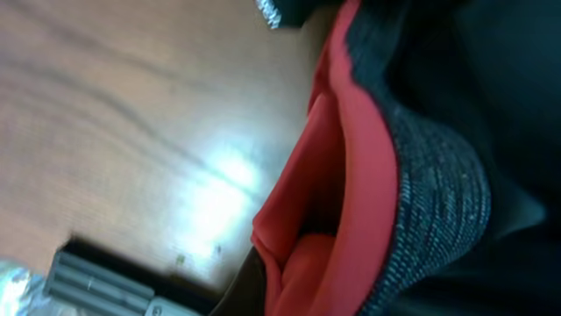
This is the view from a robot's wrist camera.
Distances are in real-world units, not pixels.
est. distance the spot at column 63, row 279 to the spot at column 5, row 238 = 0.08 meters.
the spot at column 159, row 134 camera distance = 0.26 meters.
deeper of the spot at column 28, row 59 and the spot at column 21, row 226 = The spot at column 21, row 226.
